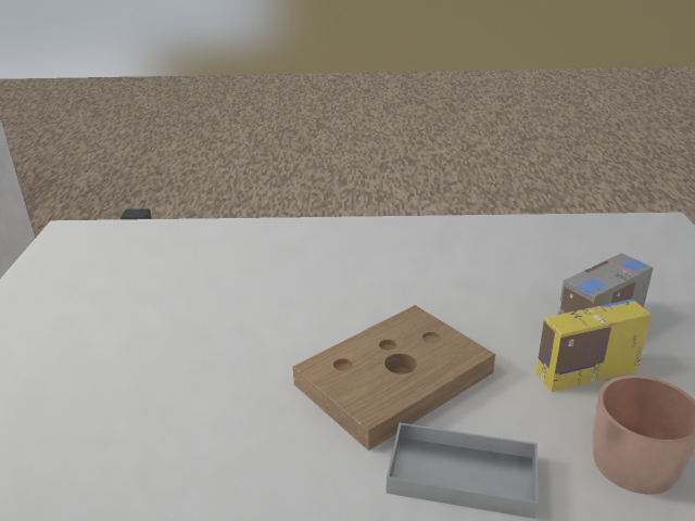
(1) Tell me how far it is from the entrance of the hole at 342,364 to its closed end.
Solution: 7 millimetres.
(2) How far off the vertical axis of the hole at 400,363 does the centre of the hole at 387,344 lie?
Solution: 38 millimetres.
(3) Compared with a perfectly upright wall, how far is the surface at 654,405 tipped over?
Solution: 3 deg.
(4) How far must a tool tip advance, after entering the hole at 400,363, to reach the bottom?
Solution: 21 millimetres.
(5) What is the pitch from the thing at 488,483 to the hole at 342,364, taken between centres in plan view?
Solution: 183 millimetres.
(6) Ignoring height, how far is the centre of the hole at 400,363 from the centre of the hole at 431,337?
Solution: 63 millimetres.
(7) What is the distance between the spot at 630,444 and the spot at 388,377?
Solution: 256 millimetres.
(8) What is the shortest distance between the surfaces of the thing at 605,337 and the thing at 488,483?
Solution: 106 millimetres.
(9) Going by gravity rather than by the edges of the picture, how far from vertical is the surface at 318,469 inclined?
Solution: 90 deg.
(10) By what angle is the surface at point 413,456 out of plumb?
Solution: 90 deg.
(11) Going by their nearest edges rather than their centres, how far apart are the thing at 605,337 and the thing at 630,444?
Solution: 70 millimetres.
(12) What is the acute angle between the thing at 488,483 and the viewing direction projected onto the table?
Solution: 76 deg.
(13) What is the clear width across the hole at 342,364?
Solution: 22 millimetres.
